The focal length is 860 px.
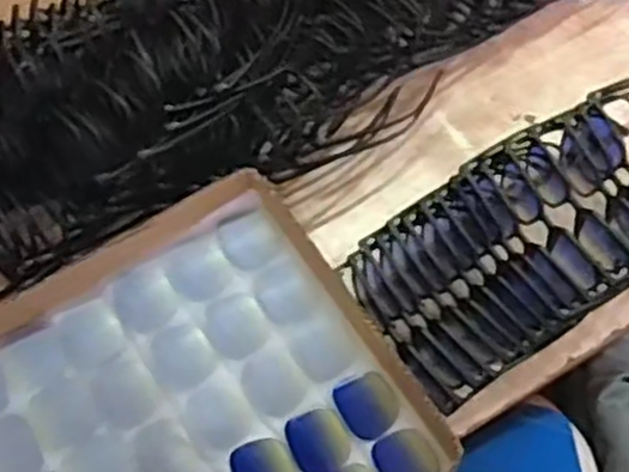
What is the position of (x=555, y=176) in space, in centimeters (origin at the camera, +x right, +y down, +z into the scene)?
(20.1, -4.8, 71.1)

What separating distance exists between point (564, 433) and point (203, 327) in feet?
0.961

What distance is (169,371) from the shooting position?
0.654 metres

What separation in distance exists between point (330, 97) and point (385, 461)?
0.317 metres

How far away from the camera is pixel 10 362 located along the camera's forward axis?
0.665 metres

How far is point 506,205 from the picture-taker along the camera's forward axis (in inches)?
27.54

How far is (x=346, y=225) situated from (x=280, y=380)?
15.7 centimetres

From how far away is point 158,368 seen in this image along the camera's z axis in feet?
2.153

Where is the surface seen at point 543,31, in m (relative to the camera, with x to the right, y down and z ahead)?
(0.214, -0.187, 0.808)

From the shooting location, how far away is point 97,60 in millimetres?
733

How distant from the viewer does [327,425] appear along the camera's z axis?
2.044 feet

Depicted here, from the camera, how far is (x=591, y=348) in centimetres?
67.2

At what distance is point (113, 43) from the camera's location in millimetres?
726

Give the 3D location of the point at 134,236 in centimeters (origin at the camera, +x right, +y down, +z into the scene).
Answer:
(-13.6, 0.3, 68.1)

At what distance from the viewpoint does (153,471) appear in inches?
24.30

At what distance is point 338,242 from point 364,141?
0.312 ft
